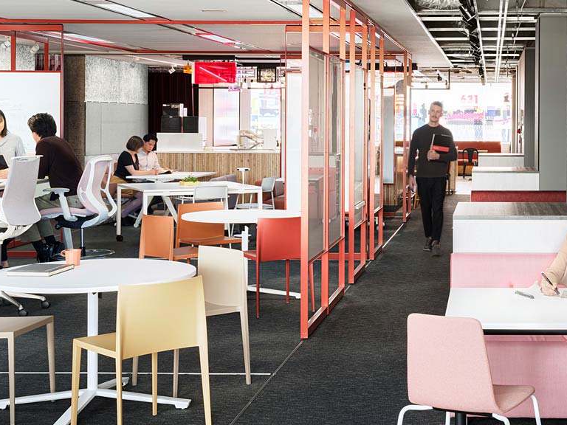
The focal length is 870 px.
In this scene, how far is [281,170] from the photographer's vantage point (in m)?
13.0

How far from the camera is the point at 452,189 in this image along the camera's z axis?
21070 millimetres

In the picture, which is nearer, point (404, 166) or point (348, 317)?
point (348, 317)

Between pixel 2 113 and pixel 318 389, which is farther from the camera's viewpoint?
pixel 2 113

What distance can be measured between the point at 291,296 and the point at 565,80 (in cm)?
487

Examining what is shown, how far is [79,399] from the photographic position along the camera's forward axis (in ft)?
15.1

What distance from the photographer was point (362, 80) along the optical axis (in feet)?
28.4

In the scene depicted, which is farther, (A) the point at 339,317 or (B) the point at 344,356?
(A) the point at 339,317

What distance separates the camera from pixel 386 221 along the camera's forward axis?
14438 mm

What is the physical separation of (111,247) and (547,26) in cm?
615

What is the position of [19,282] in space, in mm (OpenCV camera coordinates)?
(-1256, 332, 4202)

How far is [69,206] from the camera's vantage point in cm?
925

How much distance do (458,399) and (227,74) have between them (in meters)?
14.6

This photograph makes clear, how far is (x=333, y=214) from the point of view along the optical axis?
7182mm

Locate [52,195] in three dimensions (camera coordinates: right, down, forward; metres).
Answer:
(-2.41, -0.17, 9.20)

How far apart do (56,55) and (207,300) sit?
637 centimetres

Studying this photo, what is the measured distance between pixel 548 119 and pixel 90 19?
5814 millimetres

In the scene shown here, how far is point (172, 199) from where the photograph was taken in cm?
1440

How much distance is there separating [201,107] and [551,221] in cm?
1826

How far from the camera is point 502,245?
5.53 metres

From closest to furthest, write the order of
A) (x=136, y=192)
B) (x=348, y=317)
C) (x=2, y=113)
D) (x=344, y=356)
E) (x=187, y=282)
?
(x=187, y=282) → (x=344, y=356) → (x=348, y=317) → (x=2, y=113) → (x=136, y=192)

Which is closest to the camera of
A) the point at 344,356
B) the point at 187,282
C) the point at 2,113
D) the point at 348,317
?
the point at 187,282

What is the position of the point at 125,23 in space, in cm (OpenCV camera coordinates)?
(-195, -235, 1090)
